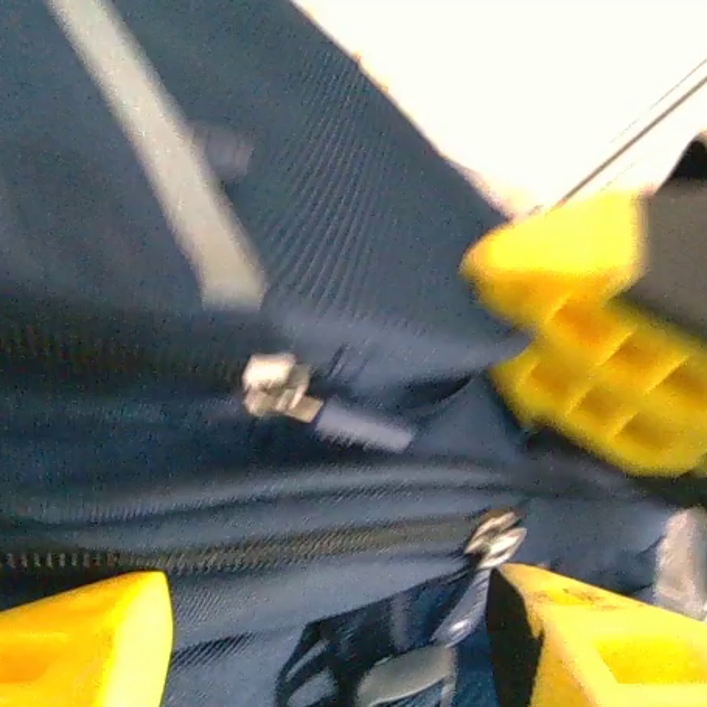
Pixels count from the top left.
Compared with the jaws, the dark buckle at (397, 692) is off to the right.
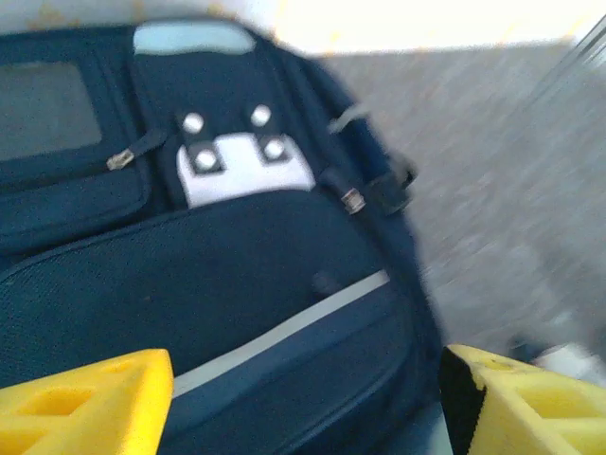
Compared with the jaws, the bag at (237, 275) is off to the left.
